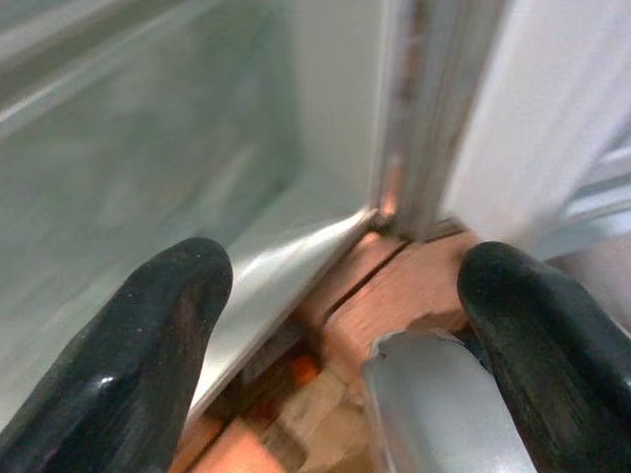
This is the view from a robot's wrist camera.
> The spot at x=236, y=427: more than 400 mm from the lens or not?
Yes
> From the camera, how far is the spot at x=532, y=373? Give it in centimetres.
7.2 cm
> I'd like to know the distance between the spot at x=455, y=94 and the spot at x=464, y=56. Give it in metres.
0.030 m
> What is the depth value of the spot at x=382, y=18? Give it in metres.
0.266 m
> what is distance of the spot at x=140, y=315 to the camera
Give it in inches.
2.5 in
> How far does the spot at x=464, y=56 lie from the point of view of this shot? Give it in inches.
10.0 in
